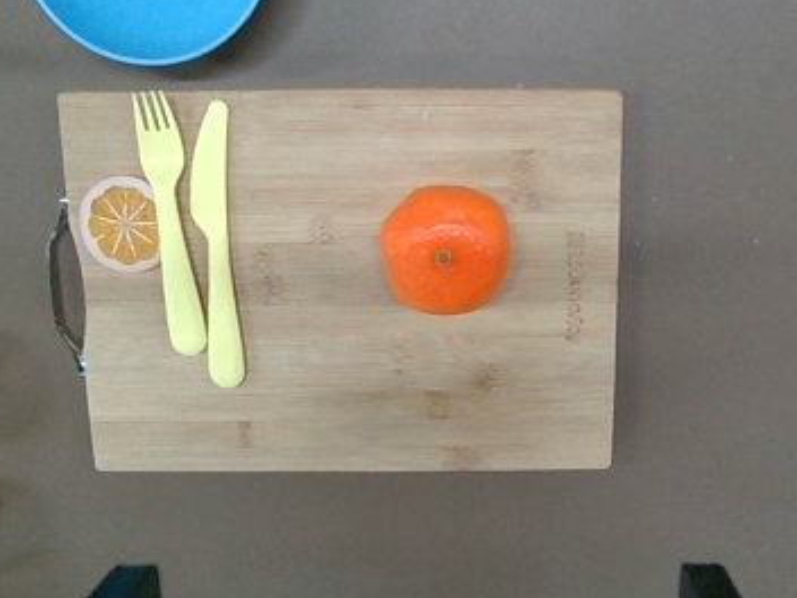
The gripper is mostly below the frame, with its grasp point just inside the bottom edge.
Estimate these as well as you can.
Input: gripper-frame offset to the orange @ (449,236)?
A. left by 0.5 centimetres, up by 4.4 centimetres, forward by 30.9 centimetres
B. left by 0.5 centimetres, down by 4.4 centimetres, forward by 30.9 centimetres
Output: A
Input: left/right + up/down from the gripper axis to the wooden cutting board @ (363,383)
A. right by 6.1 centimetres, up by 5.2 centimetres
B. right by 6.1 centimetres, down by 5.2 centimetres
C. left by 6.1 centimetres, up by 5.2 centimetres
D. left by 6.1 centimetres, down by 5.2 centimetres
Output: D
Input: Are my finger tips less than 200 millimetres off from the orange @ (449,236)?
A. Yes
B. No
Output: B
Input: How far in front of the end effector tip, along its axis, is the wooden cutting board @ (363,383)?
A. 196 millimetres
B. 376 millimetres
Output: B
